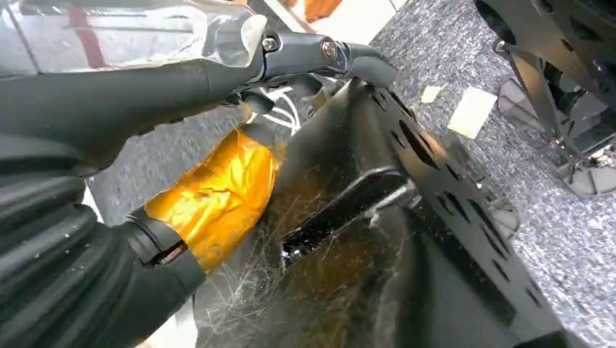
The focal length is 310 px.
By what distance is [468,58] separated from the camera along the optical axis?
21.45 inches

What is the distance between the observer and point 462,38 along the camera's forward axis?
0.548 m

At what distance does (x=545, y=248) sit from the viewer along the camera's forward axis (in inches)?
20.07

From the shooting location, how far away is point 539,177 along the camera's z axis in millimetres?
506

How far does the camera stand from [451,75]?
0.559m

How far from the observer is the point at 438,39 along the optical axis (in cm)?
56.8

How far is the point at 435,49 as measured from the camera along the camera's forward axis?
570 mm

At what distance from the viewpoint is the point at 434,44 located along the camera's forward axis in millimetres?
572

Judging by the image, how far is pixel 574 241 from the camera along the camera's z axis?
19.32 inches
